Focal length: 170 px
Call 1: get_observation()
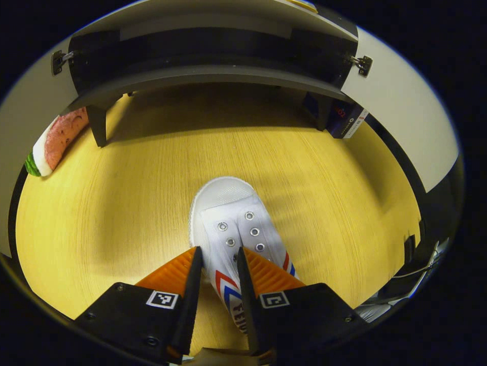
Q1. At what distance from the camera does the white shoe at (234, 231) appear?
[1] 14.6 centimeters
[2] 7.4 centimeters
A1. 1

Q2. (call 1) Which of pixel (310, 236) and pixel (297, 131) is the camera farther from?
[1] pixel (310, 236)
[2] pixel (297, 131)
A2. 2

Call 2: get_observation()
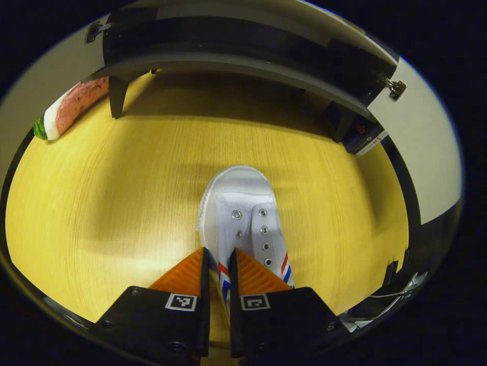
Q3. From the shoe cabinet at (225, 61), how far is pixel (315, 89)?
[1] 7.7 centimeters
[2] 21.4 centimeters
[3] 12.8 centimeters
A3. 3

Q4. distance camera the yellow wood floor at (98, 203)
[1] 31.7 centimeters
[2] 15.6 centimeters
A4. 2

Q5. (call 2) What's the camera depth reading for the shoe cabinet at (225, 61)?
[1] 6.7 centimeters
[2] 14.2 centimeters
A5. 2

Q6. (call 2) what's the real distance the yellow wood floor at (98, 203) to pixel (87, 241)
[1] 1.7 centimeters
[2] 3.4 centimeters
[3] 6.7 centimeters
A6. 3

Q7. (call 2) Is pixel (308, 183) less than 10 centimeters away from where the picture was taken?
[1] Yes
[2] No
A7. 2

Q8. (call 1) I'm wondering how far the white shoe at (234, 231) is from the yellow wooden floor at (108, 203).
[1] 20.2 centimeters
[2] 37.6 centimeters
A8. 1

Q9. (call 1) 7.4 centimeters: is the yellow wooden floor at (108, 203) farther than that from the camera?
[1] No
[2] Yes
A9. 2

